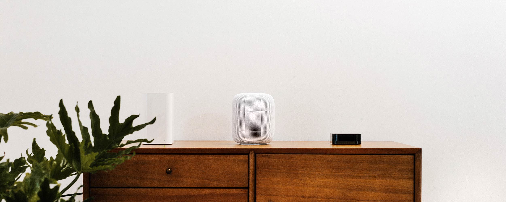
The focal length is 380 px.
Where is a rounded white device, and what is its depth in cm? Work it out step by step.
Pixel: (253, 118)
Endpoints: (252, 144), (253, 93)
Apparent span = sqrt((253 - 252)**2 + (144 - 93)**2) = 51 px
Real span ~ 17.8 cm
Depth = focal length * real span / apparent span = 380 * 17.8 / 51 = 132.6 cm
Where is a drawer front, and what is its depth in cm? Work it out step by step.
Pixel: (178, 173)
Endpoints: (90, 177), (246, 168)
Apparent span = sqrt((246 - 90)**2 + (177 - 168)**2) = 156 px
Real span ~ 48.8 cm
Depth = focal length * real span / apparent span = 380 * 48.8 / 156 = 118.9 cm
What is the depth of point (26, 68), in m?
1.520
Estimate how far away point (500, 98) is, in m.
1.519
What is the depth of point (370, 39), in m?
1.532
